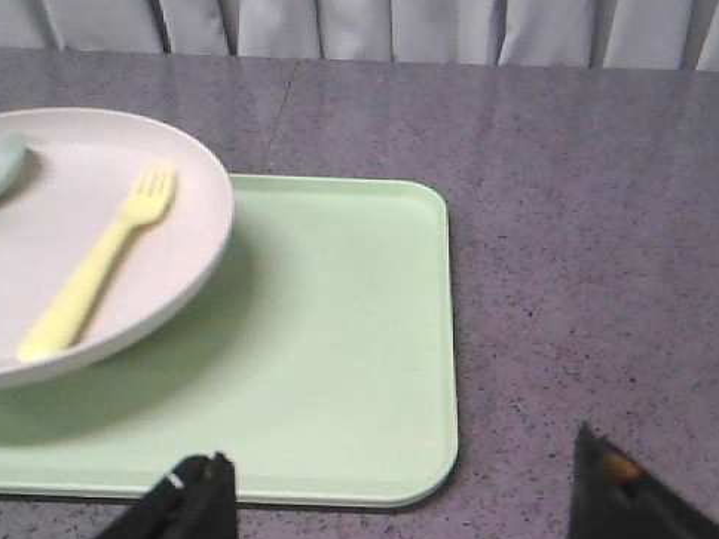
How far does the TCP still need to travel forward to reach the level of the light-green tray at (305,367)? 25.7 cm.
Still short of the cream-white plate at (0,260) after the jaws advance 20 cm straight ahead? Yes.
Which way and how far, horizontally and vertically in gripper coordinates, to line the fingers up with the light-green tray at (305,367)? 4.7 cm to the left and 10.0 cm down.
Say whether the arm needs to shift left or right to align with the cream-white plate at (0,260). Left.
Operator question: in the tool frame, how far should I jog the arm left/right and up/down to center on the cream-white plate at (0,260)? 24.2 cm to the left and 6.4 cm down.
